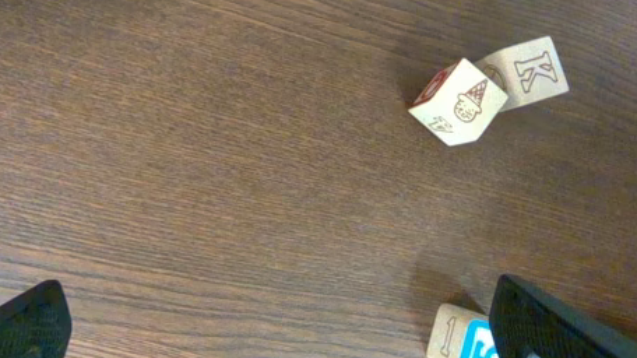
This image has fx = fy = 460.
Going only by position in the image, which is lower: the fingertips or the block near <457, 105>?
The fingertips.
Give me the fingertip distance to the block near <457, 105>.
160 mm.
